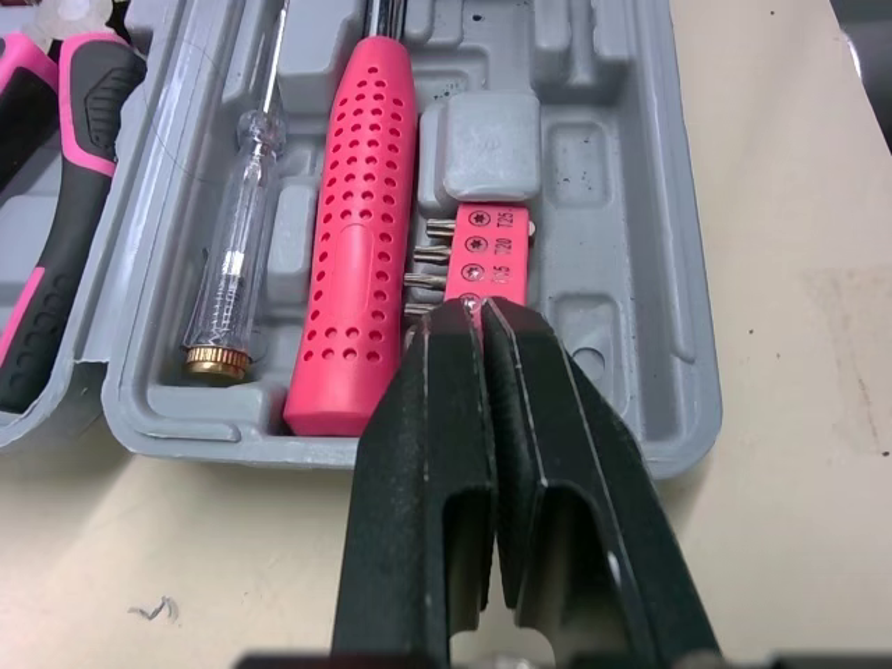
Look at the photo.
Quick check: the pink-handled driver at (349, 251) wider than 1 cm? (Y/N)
Y.

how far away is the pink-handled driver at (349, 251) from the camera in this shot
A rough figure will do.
Looks like 12 cm.

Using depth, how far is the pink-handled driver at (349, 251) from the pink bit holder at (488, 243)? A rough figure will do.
approx 3 cm

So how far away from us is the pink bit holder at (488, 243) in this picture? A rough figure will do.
12 cm, roughly.

